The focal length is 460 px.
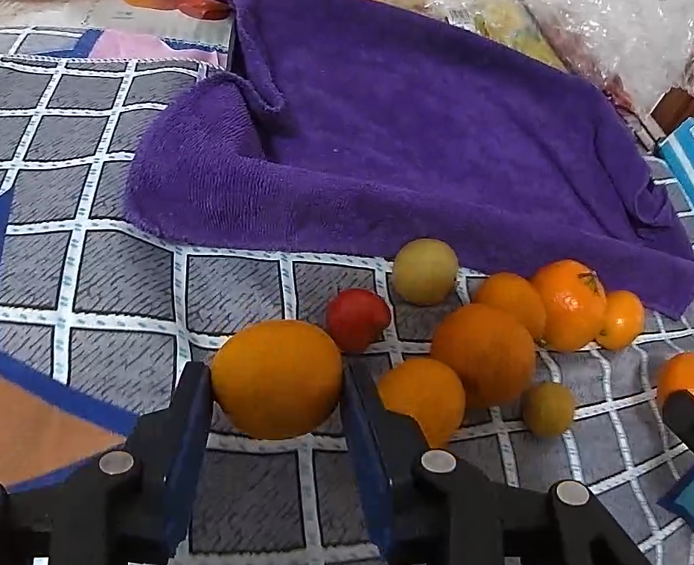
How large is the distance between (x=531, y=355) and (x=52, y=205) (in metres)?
0.196

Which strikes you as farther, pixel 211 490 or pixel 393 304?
pixel 393 304

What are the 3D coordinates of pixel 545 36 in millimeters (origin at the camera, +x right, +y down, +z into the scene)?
(198, -226, 362)

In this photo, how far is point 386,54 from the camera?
1.002 ft

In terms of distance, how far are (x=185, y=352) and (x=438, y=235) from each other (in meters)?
0.113

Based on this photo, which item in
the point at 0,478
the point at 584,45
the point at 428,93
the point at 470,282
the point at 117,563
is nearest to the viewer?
the point at 117,563

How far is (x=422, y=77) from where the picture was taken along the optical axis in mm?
309

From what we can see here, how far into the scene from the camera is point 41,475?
10.6cm

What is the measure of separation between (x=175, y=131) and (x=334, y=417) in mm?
120

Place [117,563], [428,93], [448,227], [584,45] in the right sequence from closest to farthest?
[117,563] < [448,227] < [428,93] < [584,45]

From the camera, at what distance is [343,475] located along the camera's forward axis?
0.470 feet

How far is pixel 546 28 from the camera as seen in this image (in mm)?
359

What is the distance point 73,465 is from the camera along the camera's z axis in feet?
0.367

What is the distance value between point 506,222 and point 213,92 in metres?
0.138

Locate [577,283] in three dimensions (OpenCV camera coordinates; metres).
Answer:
(0.107, 0.002, 0.192)

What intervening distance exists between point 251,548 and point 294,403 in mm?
54

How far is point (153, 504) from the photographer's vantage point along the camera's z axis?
0.212 ft

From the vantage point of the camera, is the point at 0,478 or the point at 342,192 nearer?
the point at 0,478

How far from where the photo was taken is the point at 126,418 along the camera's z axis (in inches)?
4.93

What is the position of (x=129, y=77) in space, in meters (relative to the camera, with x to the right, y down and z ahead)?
(-0.117, -0.113, 0.213)

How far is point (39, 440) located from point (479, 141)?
0.286 metres

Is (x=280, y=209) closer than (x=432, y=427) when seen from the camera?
No

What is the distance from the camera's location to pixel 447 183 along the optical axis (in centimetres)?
24.4
